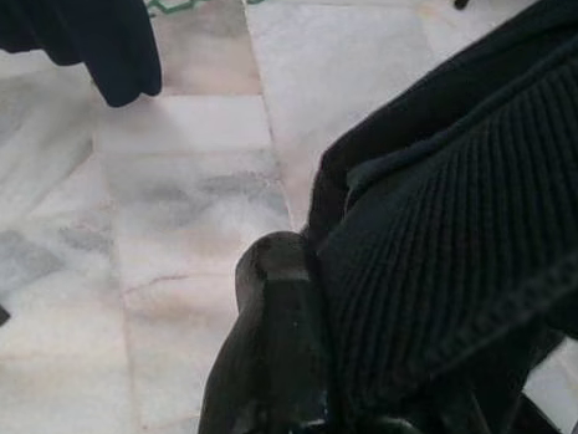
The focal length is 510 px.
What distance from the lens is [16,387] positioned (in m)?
0.713

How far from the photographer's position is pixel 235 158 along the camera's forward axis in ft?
2.821

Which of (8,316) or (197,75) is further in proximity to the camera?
(197,75)

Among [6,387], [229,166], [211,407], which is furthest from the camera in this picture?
[229,166]

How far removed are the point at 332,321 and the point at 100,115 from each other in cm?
92.6

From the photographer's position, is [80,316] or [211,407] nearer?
[211,407]

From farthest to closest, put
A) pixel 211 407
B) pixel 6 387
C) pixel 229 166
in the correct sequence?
pixel 229 166, pixel 6 387, pixel 211 407

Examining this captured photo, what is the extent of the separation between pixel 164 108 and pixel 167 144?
0.078 metres

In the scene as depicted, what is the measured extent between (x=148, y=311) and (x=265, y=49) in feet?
1.743

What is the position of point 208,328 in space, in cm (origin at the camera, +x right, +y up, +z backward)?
(-12.0, -16.6, -74.5)

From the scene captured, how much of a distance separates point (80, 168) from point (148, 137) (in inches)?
5.05

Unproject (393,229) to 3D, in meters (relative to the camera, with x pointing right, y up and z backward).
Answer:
(0.014, -0.002, -0.070)

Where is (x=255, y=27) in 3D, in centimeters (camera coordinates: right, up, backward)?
(-6.6, 37.0, -97.7)

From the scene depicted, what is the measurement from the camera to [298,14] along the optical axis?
3.248ft

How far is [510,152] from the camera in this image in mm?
65

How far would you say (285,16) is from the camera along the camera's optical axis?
988mm

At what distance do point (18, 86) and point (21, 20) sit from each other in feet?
0.866

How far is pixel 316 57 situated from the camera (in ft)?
3.099

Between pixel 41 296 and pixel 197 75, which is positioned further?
pixel 197 75

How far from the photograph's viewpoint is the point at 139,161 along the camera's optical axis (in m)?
0.859

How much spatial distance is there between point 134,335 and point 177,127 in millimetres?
366

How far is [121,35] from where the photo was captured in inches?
25.77

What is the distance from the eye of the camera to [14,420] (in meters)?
0.694
